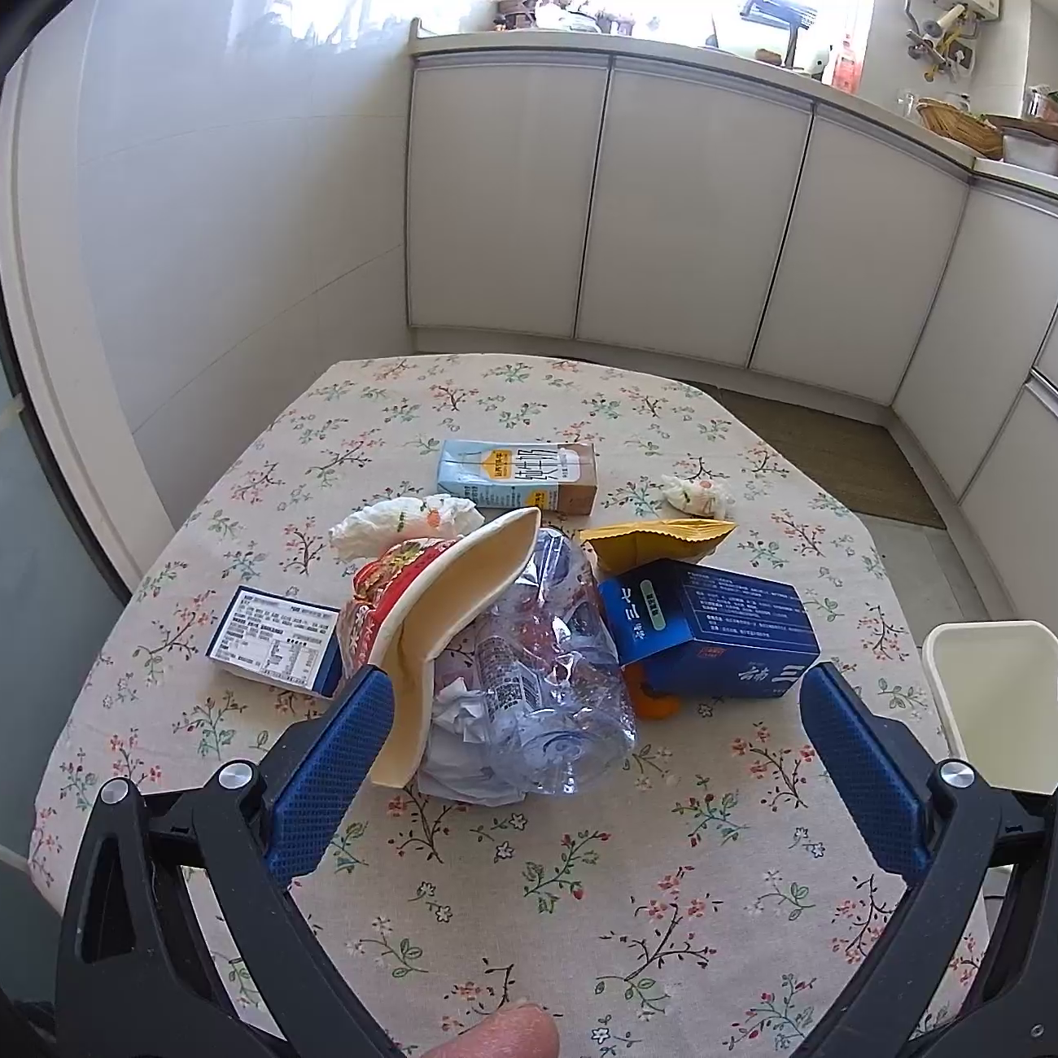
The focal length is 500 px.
(1) Would the gripper, opening to 200 millimeters, be too small for the dark blue box at (714,633)? Yes or no?
Solution: no
(2) What 3D move in camera directions (left/right, up/down, forward/back) takes the yellow packet at (624,545) to the position of the dark blue box at (714,633)? Report lengths in millimeters. Roughly is fine.
Solution: right by 45 millimeters, down by 44 millimeters, back by 10 millimeters
